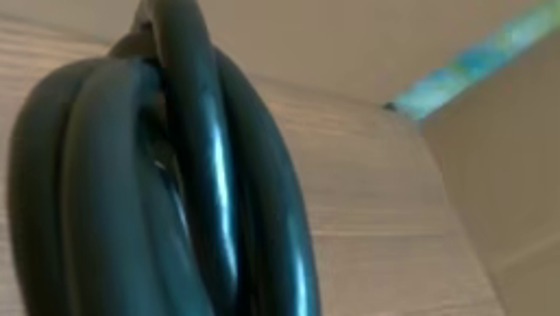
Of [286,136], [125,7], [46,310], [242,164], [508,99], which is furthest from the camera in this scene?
[508,99]

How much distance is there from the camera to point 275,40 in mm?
654

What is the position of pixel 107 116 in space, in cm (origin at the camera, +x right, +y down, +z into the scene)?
(-1.6, -0.4, 6.6)

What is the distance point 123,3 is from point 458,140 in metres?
0.478

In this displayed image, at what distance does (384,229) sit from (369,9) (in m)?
0.213

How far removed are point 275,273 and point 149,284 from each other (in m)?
0.022

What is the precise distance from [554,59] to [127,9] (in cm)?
48.8

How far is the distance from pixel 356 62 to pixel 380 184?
0.423ft

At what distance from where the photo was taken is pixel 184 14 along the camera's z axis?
0.284 ft

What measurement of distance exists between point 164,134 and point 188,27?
14 mm

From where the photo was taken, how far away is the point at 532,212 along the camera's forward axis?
79.4cm

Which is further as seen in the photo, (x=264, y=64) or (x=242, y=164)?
(x=264, y=64)

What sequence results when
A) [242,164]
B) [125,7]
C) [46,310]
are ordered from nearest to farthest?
[46,310] < [242,164] < [125,7]

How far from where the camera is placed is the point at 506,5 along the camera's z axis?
2.442ft

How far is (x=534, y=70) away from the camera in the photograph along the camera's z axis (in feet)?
2.660

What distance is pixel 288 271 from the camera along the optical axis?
0.243 ft

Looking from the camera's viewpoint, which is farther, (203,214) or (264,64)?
(264,64)

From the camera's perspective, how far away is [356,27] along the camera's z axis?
0.683m

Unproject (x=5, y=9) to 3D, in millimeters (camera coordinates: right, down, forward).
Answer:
(-186, -99, 503)

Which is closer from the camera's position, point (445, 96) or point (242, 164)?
point (242, 164)

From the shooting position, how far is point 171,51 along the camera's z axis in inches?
3.20

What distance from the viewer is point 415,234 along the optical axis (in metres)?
0.752

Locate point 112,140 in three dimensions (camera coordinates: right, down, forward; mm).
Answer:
(-15, -1, 63)
